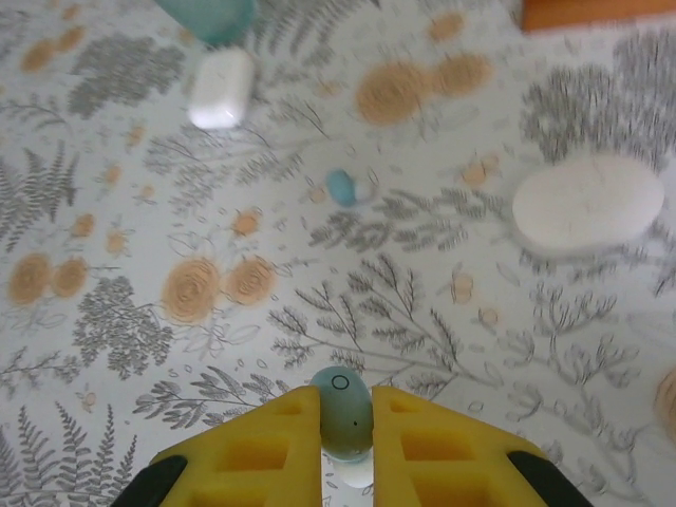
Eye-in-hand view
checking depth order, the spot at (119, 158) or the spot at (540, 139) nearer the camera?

spot at (540, 139)

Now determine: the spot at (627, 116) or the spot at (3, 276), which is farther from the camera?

spot at (3, 276)

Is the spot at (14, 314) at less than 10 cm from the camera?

no

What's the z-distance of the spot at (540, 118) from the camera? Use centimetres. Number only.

21.8

